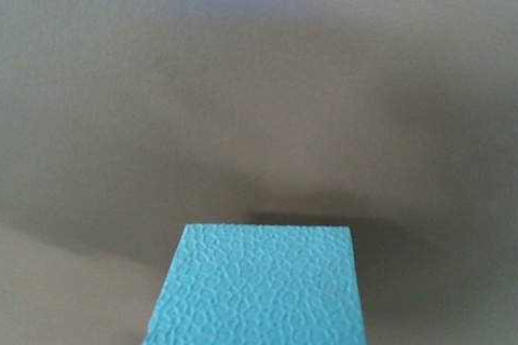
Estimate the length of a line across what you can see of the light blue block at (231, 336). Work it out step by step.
Physical size ≈ 5.6 cm
Edge pixels: (146, 336), (364, 336)
Size in the image = 364 − 146 = 218 px
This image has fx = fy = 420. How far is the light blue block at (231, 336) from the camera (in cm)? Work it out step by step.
Depth = focal length × physical size / size in the image = 420 × 5.6 / 218 = 10.8 cm
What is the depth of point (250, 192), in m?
0.17
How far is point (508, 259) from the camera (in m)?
0.18
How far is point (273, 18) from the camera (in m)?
0.14
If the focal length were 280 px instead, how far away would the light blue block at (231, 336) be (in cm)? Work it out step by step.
Depth = focal length × physical size / size in the image = 280 × 5.6 / 218 = 7.2 cm
